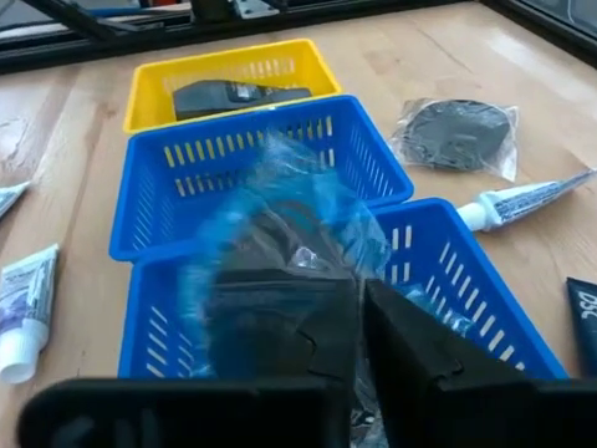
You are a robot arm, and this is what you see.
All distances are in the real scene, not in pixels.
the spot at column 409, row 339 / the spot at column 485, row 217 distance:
19.4 cm
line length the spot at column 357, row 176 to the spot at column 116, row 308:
17.1 cm
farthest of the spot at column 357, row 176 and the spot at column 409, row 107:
the spot at column 409, row 107
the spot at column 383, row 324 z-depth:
8.1 cm
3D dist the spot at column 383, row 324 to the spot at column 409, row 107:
32.1 cm
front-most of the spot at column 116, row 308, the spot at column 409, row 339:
the spot at column 409, row 339
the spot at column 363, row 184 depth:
26.2 cm
